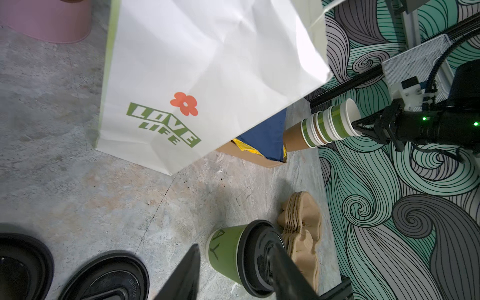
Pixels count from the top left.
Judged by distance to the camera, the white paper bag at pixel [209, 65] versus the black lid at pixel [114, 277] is closer.
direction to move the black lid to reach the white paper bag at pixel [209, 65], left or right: right
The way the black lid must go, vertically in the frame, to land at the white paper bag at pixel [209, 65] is up.
